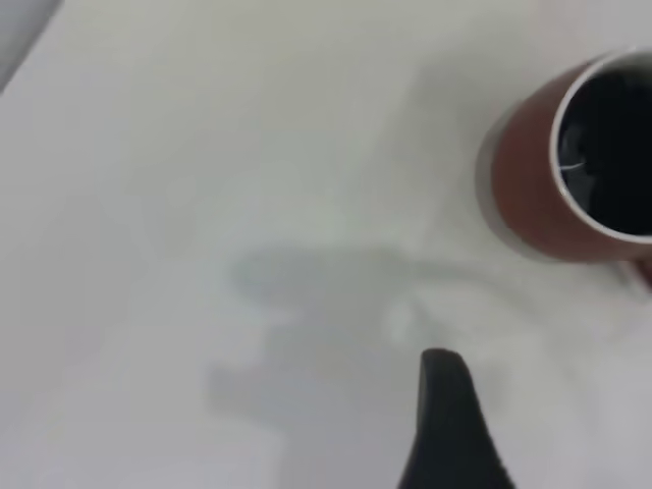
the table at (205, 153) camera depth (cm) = 34.9
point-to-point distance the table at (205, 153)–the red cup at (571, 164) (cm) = 19.6
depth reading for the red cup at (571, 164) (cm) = 32.5
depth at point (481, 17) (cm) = 34.7
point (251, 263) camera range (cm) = 34.8
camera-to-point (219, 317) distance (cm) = 34.8
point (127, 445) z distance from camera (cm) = 34.8
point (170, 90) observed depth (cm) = 35.1
